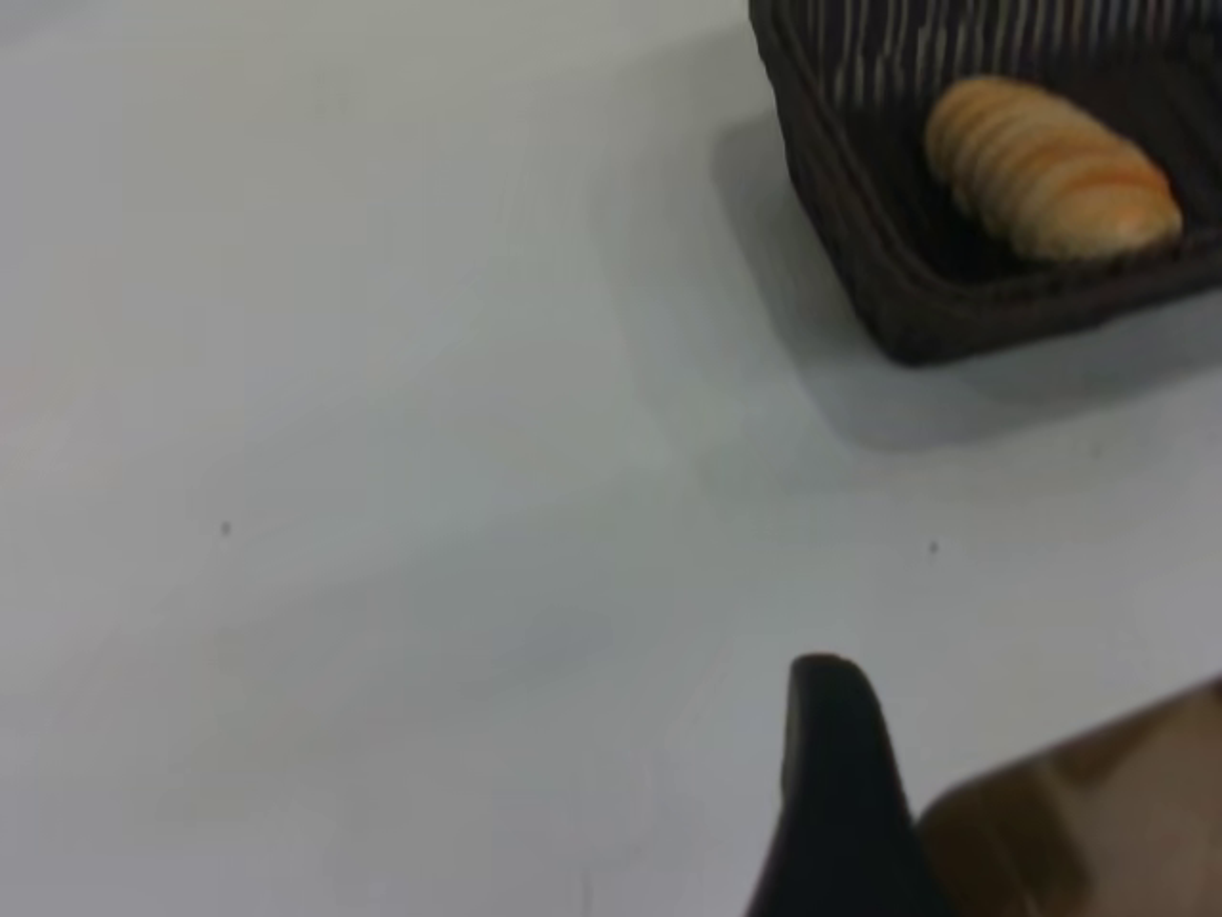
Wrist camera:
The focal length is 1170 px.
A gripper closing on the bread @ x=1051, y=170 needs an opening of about 6.4 centimetres.
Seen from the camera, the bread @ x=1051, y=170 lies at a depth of 46.5 centimetres.
